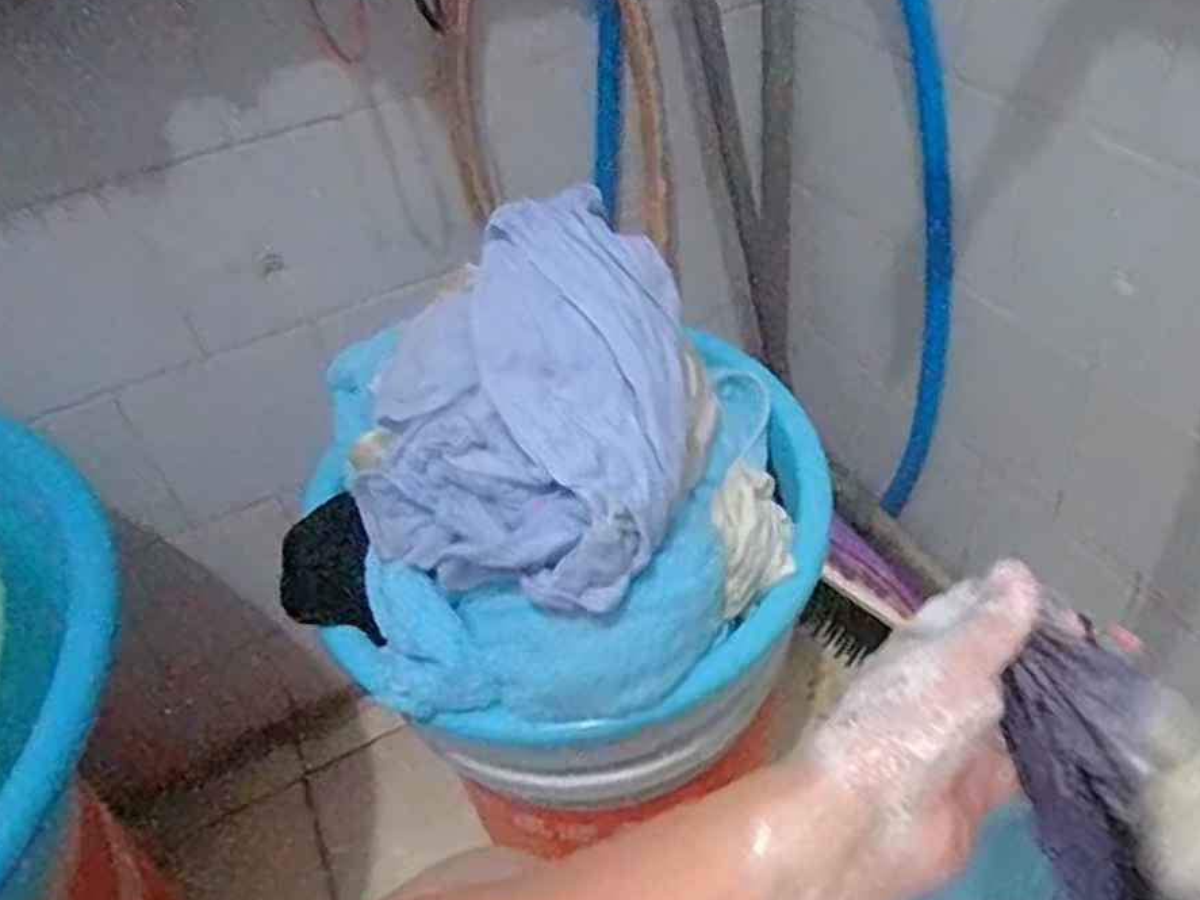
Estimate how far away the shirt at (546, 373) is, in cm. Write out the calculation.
Endpoints: (575, 186), (575, 613)
Physical size ≈ 23.4 cm
Size in the image = 613 − 186 = 427 px
Focal length ≈ 940 px
Depth = focal length × physical size / size in the image = 940 × 23.4 / 427 = 51.5 cm
